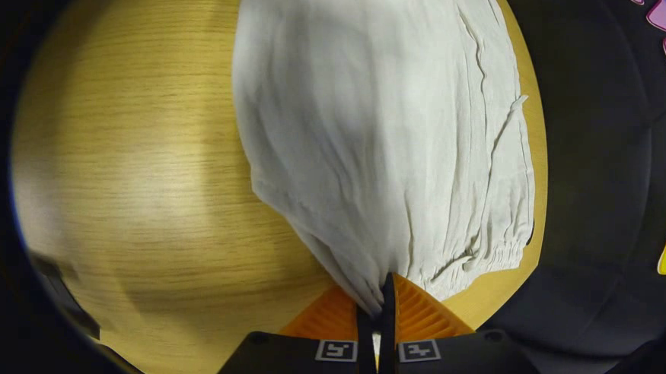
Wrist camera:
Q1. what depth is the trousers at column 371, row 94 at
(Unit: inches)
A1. 5.4 in

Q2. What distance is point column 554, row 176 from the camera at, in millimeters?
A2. 335 mm

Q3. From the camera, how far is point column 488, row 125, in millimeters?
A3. 198 mm

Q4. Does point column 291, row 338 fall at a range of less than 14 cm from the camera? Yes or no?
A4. yes

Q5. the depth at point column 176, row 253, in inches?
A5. 4.1 in

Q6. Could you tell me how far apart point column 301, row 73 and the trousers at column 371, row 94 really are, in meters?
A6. 0.047 m

